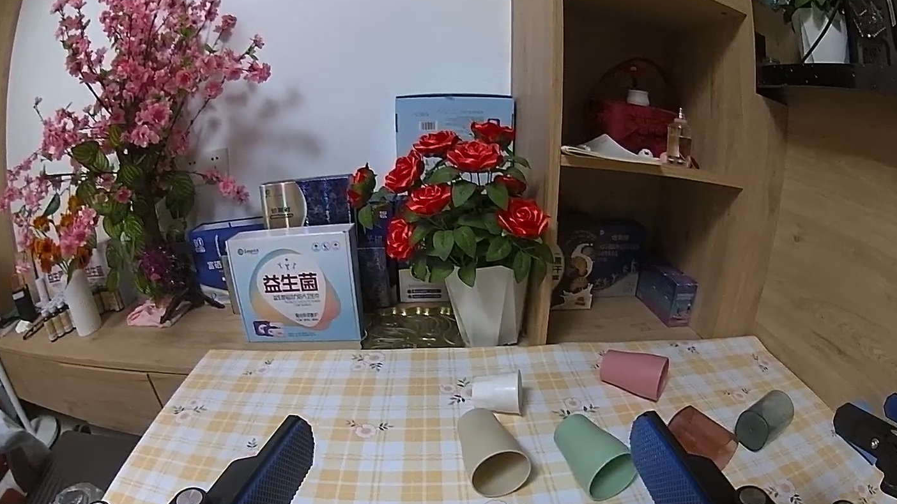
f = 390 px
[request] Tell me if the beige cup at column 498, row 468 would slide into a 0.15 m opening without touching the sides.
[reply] Yes.
